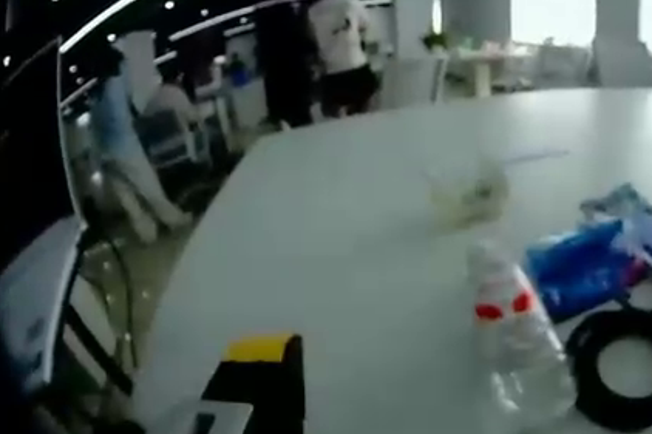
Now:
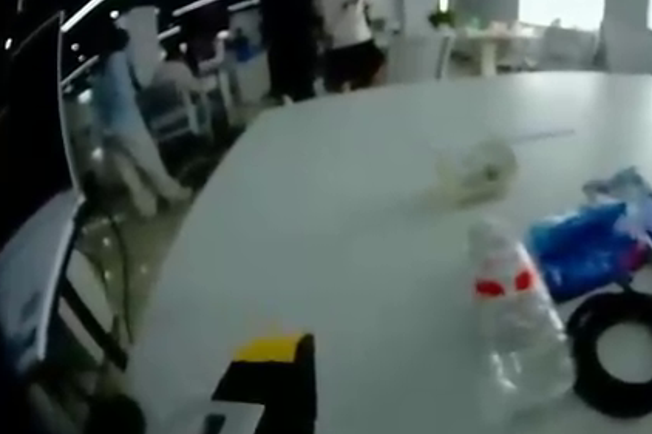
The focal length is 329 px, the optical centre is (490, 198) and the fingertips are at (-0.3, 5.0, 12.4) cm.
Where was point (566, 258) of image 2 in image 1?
[564, 278]
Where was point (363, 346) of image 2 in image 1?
[362, 368]
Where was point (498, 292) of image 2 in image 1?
[496, 315]
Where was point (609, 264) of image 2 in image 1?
[607, 282]
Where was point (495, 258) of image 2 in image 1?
[493, 282]
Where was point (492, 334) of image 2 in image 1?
[491, 356]
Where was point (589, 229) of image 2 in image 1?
[587, 248]
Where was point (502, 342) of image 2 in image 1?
[502, 363]
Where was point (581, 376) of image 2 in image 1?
[582, 393]
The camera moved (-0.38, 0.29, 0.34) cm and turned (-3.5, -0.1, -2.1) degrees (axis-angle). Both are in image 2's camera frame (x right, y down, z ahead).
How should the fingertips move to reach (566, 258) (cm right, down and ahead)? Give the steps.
In image 1: (564, 278)
Lens distortion: small
With the camera's turn undone = (564, 278) rotated by (3.5, 0.1, 2.1) degrees = (561, 260)
Disparity in x = 561 - 566 = -5 px, too small to triangulate
Depth by eye ≈ 29.9 cm
Right of the camera ≈ 7.1 cm
Down from the camera ≈ 5.6 cm
From the fingertips = (right, down, depth) - fingertips = (7.1, 5.6, 29.9) - (-0.3, 5.0, 12.4) = (7.4, 0.6, 17.5) cm
Between the fingers? no
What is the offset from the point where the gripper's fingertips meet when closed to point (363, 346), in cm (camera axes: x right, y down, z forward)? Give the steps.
In image 1: (362, 368)
Lens distortion: too large to triangulate
Depth by eye ≈ 22.6 cm
Right of the camera ≈ -10.0 cm
Down from the camera ≈ 11.6 cm
From the fingertips = (right, down, depth) - fingertips = (-10.0, 11.6, 22.6) - (-0.3, 5.0, 12.4) = (-9.7, 6.6, 10.2) cm
Between the fingers? no
